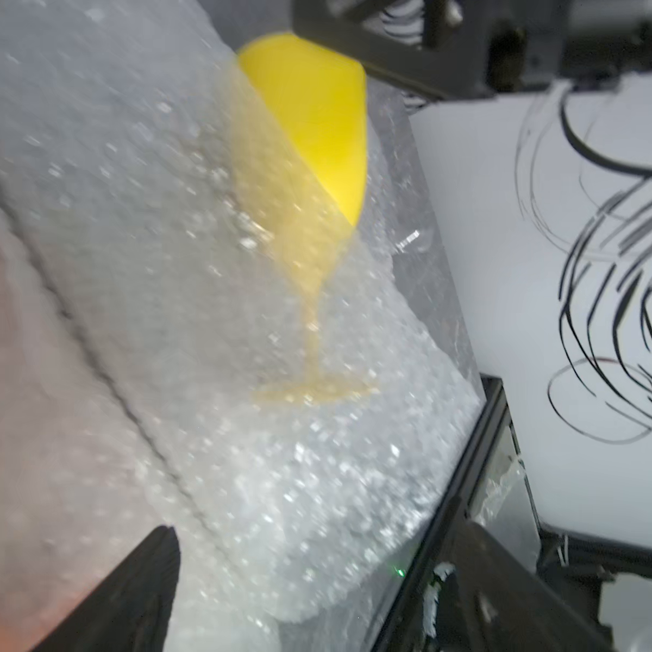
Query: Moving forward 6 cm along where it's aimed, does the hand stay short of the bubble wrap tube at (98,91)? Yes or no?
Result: Yes
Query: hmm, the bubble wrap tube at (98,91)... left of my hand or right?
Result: Hmm, left.
